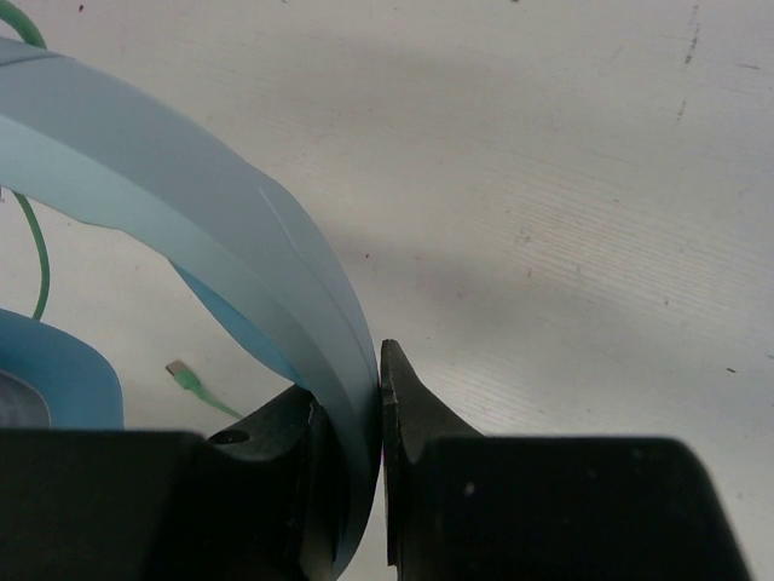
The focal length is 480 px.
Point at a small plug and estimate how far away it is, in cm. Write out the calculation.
Pixel: (182, 370)
Edge pixels: (171, 363), (198, 390)
Apparent size = sqrt((198 - 171)^2 + (390 - 363)^2) = 38 px
Real size ≈ 3.5 cm
Distance = focal length * real size / apparent size = 480 * 3.5 / 38 = 44.2 cm
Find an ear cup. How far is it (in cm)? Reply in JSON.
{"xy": [61, 375], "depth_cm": 17.3}
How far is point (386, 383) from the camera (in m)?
0.109
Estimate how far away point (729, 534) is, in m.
0.031
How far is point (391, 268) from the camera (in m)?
0.345
